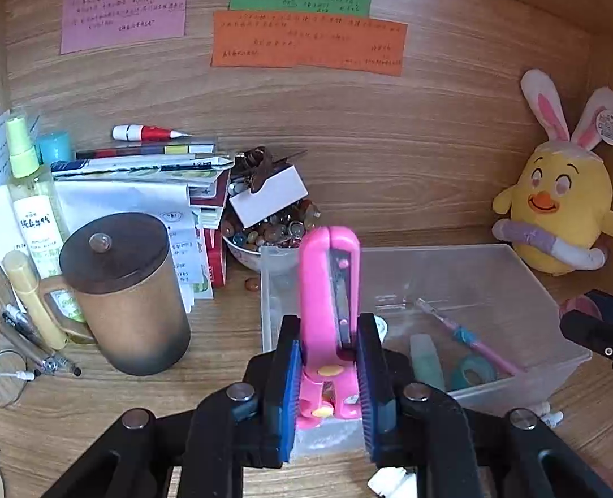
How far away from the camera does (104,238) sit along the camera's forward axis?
212 mm

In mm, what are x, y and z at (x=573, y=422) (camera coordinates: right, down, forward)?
(245, 167, 222)

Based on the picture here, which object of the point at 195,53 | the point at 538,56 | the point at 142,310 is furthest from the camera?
the point at 538,56

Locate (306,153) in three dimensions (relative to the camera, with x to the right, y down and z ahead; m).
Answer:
(0.000, -0.109, 0.389)

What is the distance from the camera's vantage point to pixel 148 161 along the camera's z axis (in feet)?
0.894

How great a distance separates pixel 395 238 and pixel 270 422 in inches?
16.27

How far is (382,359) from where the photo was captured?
92 mm

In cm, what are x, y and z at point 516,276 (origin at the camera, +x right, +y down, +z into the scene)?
(21.3, 2.9, 30.7)

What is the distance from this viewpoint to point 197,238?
11.98 inches

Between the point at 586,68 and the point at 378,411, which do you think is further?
the point at 586,68

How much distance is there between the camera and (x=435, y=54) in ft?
1.104

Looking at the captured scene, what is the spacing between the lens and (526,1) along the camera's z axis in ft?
0.949

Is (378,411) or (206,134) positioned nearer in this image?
(378,411)

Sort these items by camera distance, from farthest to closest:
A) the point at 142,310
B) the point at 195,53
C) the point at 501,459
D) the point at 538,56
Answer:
the point at 538,56 → the point at 195,53 → the point at 142,310 → the point at 501,459

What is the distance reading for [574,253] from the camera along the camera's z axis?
32.0 cm

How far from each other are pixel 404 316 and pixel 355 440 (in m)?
0.157

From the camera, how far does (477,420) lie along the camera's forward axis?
71 mm

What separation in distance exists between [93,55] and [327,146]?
29.0 centimetres

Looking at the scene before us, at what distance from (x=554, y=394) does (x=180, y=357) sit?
0.352 meters

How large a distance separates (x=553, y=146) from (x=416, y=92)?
202 millimetres

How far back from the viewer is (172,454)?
2.69 inches

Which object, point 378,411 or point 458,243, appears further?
point 458,243

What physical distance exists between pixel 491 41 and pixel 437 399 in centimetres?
43.5
